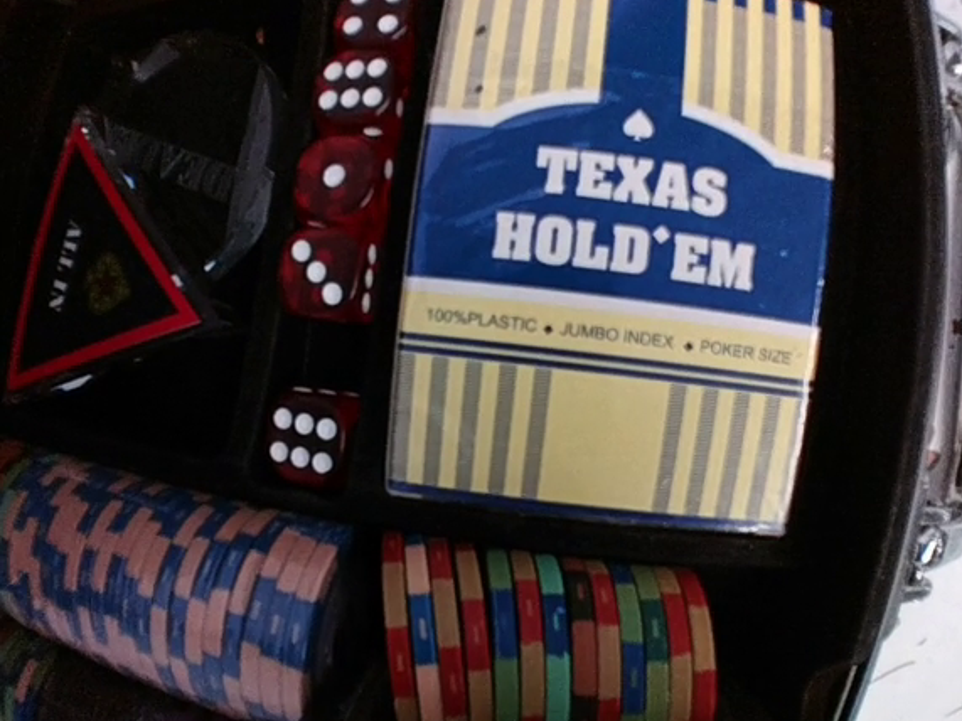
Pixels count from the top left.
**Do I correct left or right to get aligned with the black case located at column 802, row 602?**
right

